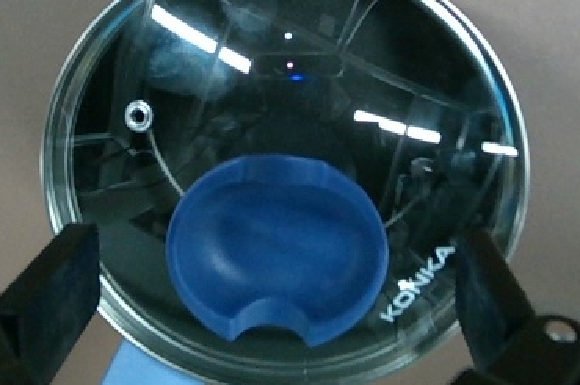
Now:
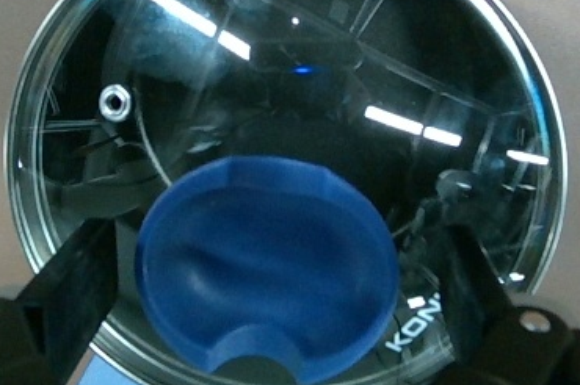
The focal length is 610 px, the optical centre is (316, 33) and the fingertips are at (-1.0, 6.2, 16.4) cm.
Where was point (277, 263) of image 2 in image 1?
[286, 245]
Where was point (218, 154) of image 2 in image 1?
[230, 154]
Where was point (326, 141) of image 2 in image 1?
[321, 141]
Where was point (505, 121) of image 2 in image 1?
[476, 118]
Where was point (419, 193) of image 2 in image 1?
[402, 182]
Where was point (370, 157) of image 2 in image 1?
[360, 154]
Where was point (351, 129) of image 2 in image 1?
[342, 130]
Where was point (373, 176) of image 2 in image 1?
[364, 169]
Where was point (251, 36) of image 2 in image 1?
[252, 53]
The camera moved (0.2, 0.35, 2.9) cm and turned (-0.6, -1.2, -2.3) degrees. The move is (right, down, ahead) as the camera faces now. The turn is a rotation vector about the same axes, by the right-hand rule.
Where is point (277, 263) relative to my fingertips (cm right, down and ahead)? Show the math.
Same point in image 1: (286, 245)
Lens distortion: small
Corrected for the turn = (286, 245) rotated by (0.6, 1.2, 2.3) degrees = (291, 237)
Disparity in y = 237 - 263 = -26 px
Pixels from centre = 237 - 33 = 204 px
Depth = (focal length * move down - pixels from centre * move ahead) / disparity = (610 * 0.35 - 204 * 2.9) / (-26) = (213.5 - 591.6) / (-26) = -378.1 / (-26) = 14.5 cm
Right of the camera = (x - centre x) * depth / focal length = (277 - 316) * 14.5 / 610 = -0.9 cm
Down from the camera = (y - centre y) * depth / focal length = (263 - 33) * 14.5 / 610 = 5.5 cm
Offset = (right, down, depth) - fingertips = (-0.9, 5.5, 14.5) - (-1.0, 6.2, 16.4) = (0.1, -0.7, -1.9) cm
Is that point where the fingertips would close? yes
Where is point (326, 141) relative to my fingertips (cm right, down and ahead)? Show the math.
Same point in image 1: (321, 141)
Lens distortion: small
Corrected for the turn = (321, 141) rotated by (0.6, 1.2, 2.3) degrees = (330, 135)
Disparity in y = 135 - 141 = -6 px, too small to triangulate
Estimated depth: about 24.8 cm
Right of the camera = (x - centre x) * depth / focal length = (326 - 316) * 24.8 / 610 = 0.4 cm
Down from the camera = (y - centre y) * depth / focal length = (141 - 33) * 24.8 / 610 = 4.4 cm
Offset = (right, down, depth) - fingertips = (0.4, 4.4, 24.8) - (-1.0, 6.2, 16.4) = (1.4, -1.8, 8.4) cm
Is that point where the fingertips would close? no
